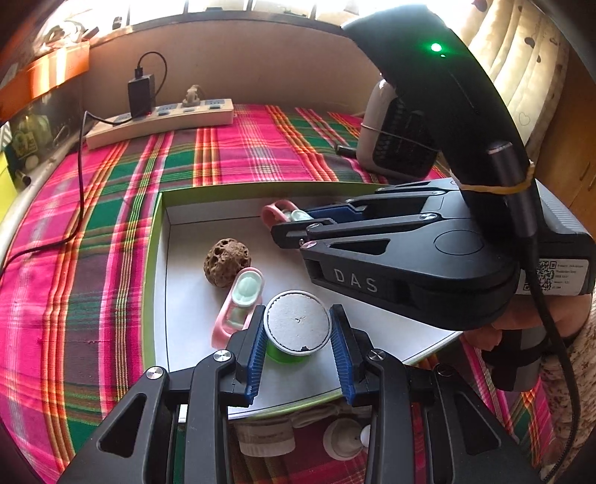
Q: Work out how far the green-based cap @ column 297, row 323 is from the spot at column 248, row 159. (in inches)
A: 8.0
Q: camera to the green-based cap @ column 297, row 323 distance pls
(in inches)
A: 4.0
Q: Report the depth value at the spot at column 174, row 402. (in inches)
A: 2.4
